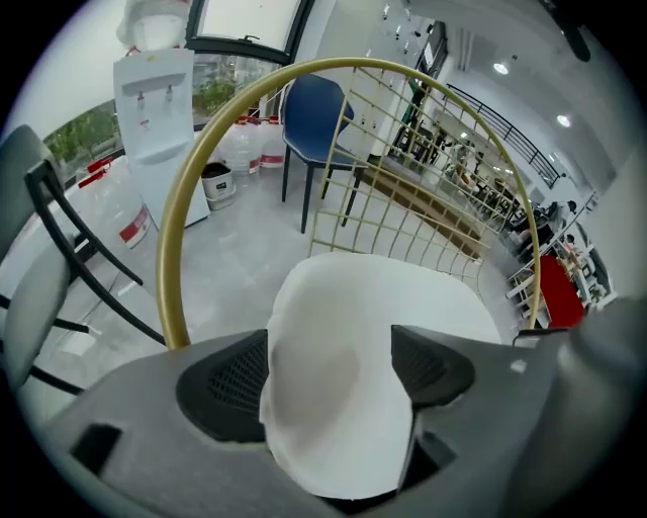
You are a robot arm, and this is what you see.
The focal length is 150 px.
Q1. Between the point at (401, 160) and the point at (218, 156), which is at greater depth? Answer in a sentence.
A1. Seen from the camera, of the point at (401, 160) and the point at (218, 156) the further one is the point at (401, 160).

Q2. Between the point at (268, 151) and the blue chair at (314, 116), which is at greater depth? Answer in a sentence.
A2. Seen from the camera, of the point at (268, 151) and the blue chair at (314, 116) the further one is the point at (268, 151).

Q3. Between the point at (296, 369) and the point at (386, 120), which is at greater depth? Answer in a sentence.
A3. Seen from the camera, of the point at (296, 369) and the point at (386, 120) the further one is the point at (386, 120).

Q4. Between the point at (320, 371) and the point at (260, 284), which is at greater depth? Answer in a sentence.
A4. Seen from the camera, of the point at (320, 371) and the point at (260, 284) the further one is the point at (260, 284).

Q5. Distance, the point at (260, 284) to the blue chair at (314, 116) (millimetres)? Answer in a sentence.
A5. The distance separating the point at (260, 284) and the blue chair at (314, 116) is roughly 932 mm.

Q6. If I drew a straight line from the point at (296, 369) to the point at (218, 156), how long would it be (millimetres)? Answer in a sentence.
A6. A straight line from the point at (296, 369) to the point at (218, 156) would be 1182 mm long.

